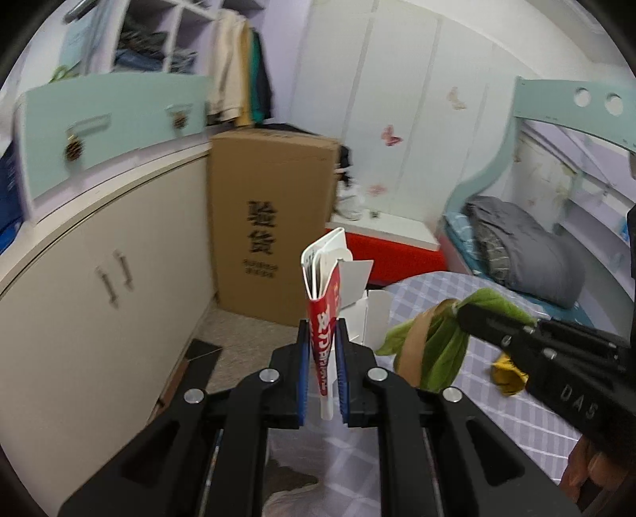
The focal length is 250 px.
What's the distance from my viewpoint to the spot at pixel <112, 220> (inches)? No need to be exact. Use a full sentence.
From where the picture was taken, the spot at pixel <112, 220> is about 16 in away.
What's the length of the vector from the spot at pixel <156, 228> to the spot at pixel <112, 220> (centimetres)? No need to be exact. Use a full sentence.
In the real scene, the spot at pixel <156, 228> and the spot at pixel <112, 220> are separated by 18 cm, point to point.
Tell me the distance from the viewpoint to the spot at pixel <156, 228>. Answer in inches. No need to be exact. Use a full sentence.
Along the camera's viewing axis, the spot at pixel <156, 228> is 23 in out.
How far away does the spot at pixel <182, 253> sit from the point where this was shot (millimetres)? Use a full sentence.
The camera is separated from the spot at pixel <182, 253> by 753 mm.
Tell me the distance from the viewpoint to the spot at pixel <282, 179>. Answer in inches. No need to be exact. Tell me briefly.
The spot at pixel <282, 179> sits 30 in from the camera.
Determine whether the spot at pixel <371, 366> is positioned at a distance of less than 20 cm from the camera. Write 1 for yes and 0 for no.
1
